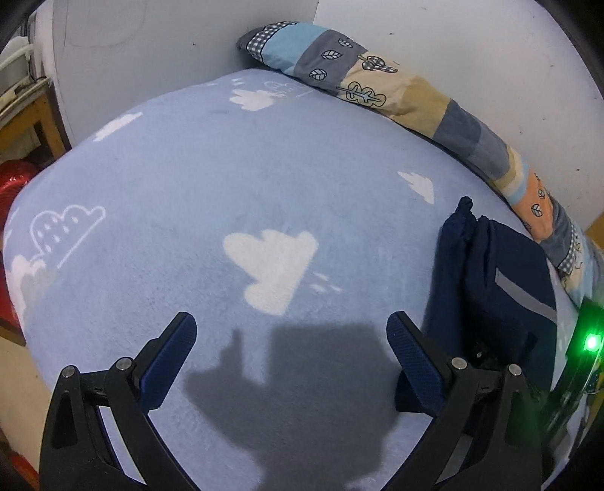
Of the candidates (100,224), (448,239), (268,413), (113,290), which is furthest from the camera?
(448,239)

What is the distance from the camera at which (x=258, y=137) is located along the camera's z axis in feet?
1.021

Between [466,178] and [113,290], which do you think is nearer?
[113,290]

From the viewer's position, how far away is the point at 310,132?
13.79 inches

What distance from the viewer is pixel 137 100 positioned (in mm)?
348

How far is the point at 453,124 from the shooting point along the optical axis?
1.300 feet

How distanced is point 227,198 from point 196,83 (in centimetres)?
46.0

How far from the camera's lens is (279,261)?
20.3 cm

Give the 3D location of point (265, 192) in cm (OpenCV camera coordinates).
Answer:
(-2.7, -6.0, 24.8)

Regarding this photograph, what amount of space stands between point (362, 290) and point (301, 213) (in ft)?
0.325

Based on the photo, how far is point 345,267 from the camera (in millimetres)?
212

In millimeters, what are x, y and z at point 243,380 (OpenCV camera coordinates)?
(-33, 93, 141)

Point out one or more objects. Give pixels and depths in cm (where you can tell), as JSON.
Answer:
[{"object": "white wall", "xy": [453, 45]}, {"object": "pale blue cloud-print blanket", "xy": [188, 211], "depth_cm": 21.3}]

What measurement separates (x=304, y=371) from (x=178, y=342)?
105mm

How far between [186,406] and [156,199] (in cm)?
19.8

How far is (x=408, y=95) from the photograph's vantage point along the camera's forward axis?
419 mm

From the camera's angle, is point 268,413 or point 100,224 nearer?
point 268,413

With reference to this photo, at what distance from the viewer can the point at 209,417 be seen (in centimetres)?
12.0
